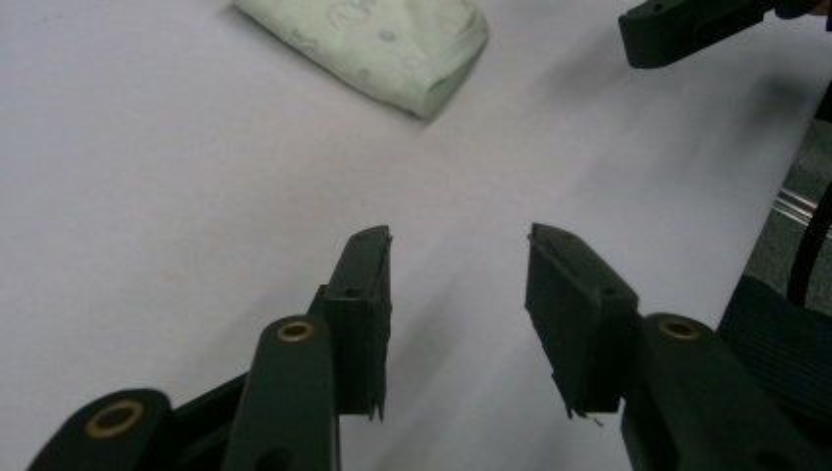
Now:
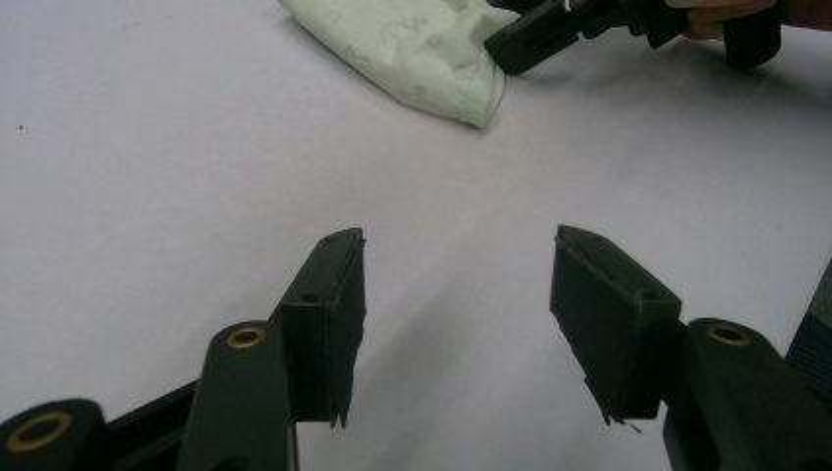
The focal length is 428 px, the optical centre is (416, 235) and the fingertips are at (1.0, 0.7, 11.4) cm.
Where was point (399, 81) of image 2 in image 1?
[345, 63]
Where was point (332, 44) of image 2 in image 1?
[276, 27]
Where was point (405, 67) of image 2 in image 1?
[352, 49]
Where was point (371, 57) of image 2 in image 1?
[319, 39]
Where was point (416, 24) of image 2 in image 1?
[364, 4]
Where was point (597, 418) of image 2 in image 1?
[562, 412]
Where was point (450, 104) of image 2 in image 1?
[392, 89]
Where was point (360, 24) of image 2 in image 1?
[305, 5]
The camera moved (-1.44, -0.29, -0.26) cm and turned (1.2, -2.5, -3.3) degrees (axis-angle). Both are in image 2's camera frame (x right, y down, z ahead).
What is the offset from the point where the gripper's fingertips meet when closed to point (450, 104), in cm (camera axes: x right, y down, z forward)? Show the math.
Same point in image 1: (392, 89)
Lens distortion: small
With the camera's turn undone = (392, 89) rotated by (-1.2, 2.5, 3.3) degrees = (419, 98)
Disparity in x = 419 - 450 = -31 px
Pixels from centre = 419 - 416 = 3 px
Depth = (focal length * move right - pixels from centre * move ahead) / disparity = (428 * (-1.44) - 3 * (-0.26)) / (-31) = (-616.32 - (-0.78)) / (-31) = -615.54 / (-31) = 19.9 cm
Right of the camera = (x - centre x) * depth / focal length = (450 - 416) * 19.9 / 428 = 1.6 cm
Down from the camera = (y - centre y) * depth / focal length = (104 - 235) * 19.9 / 428 = -6.1 cm
Offset = (right, down, depth) - fingertips = (1.6, -6.1, 19.9) - (1.0, 0.7, 11.4) = (0.6, -6.8, 8.5) cm
If I closed now, would that point be between the fingertips? no
